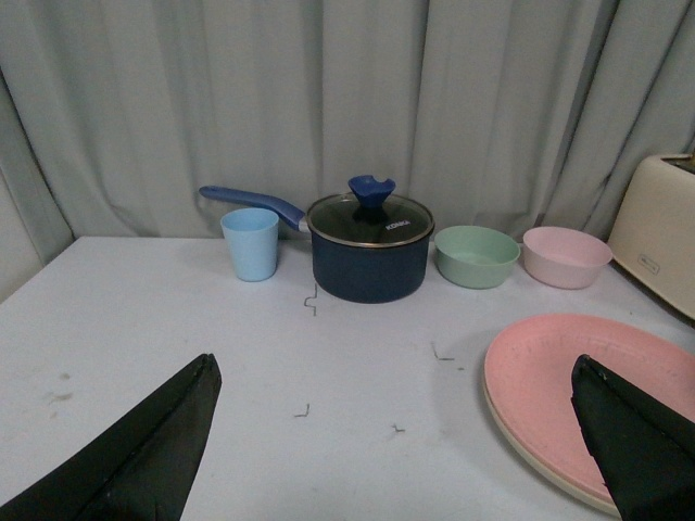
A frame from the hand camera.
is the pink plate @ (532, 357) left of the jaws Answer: no
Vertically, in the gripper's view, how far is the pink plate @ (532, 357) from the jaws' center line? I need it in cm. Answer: 24 cm down
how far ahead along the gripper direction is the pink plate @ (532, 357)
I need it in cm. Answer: 27 cm
